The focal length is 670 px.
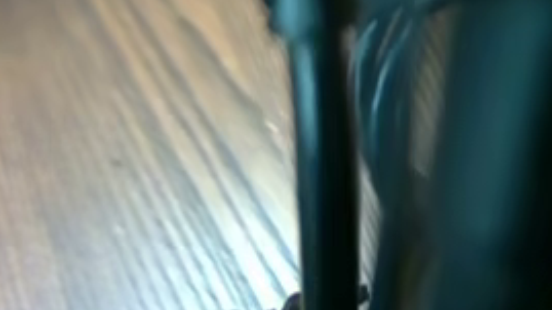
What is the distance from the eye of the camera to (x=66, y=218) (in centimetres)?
30.7

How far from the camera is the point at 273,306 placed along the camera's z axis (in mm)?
253

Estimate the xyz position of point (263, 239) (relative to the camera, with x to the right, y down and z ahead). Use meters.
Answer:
(-0.004, 0.031, 0.256)

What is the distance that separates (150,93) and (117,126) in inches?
0.85

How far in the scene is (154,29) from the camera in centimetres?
28.7

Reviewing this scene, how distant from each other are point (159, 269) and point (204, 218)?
3.0 centimetres

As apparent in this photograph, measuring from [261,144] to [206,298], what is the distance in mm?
63

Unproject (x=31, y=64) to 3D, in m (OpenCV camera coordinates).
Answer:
(-0.111, -0.043, 0.324)

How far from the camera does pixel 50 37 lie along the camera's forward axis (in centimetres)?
31.9

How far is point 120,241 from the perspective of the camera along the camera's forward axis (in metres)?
0.292

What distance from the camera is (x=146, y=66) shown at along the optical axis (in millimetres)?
288

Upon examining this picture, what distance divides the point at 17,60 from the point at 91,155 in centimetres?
6.7

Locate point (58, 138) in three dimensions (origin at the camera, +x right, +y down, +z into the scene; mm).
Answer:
(-95, -8, 313)

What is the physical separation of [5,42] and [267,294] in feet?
0.598

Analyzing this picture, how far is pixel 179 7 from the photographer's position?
281 mm

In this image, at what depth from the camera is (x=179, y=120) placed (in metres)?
0.278

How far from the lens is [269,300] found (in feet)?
0.831

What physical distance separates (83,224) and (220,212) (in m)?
0.071
